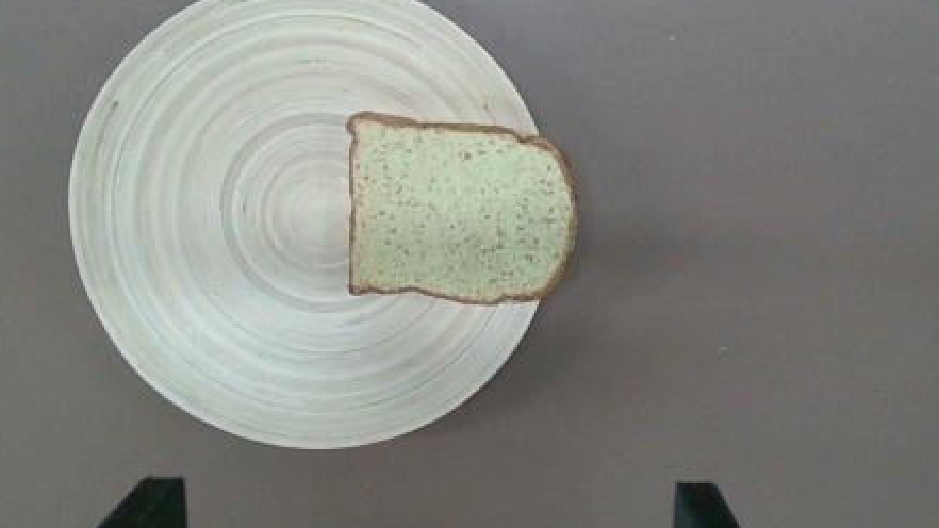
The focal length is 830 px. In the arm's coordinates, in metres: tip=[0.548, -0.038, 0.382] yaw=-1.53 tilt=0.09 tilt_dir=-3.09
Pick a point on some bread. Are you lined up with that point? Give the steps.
Bread: at (463, 207)
Going straight down, the gripper lands at: (468, 189)
Error right in the picture ≈ -0.003 m
Error up in the picture ≈ -0.012 m
Picture right, in the arm's axes = (cos(yaw), sin(yaw)) = (cos(-1.53), sin(-1.53)) = (0.041, -0.999)
Picture up, in the arm's axes = (-sin(yaw), cos(yaw)) = (0.999, 0.041)
Move = error right · picture right + error up · picture up = -0.003 · (0.041, -0.999) + (-0.012) · (0.999, 0.041) = (-0.012, 0.003) m
Target = tip + move = (0.548, -0.038) + (-0.012, 0.003) = (0.536, -0.035) m
Length of the move = √((-0.012)² + 0.003²) = 0.012 m
Lined up (within 0.02 m)? 0.012 < 0.02, so yes
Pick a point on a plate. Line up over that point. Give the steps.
Plate: at (207, 192)
Going straight down, the gripper lands at: (468, 189)
Error right in the picture ≈ -0.169 m
Error up in the picture ≈ -0.005 m
Picture right, in the arm's axes = (cos(yaw), sin(yaw)) = (cos(-1.53), sin(-1.53)) = (0.041, -0.999)
Picture up, in the arm's axes = (-sin(yaw), cos(yaw)) = (0.999, 0.041)
Move = error right · picture right + error up · picture up = -0.169 · (0.041, -0.999) + (-0.005) · (0.999, 0.041) = (-0.012, 0.169) m
Target = tip + move = (0.548, -0.038) + (-0.012, 0.169) = (0.536, 0.131) m
Length of the move = √((-0.012)² + 0.169²) = 0.169 m
Lined up before the move (within 0.02 m)? 0.169 ≥ 0.02, so no
